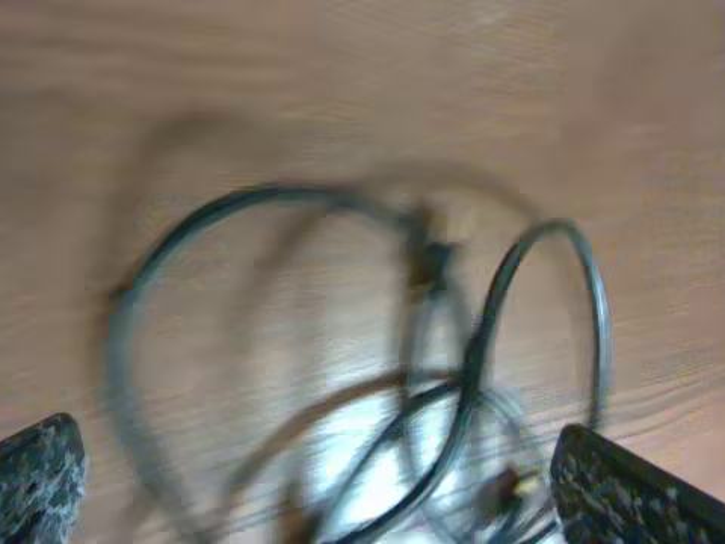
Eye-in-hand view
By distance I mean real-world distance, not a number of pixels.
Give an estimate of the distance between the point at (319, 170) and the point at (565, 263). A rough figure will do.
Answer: 147 mm
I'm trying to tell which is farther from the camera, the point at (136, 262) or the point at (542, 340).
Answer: The point at (542, 340)
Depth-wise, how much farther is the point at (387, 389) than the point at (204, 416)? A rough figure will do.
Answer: 41 mm
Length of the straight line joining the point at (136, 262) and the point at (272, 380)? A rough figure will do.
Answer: 61 mm
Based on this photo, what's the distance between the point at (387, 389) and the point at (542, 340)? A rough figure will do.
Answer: 96 mm
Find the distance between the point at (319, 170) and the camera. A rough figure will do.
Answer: 180 mm
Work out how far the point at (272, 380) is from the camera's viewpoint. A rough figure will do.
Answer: 171 mm
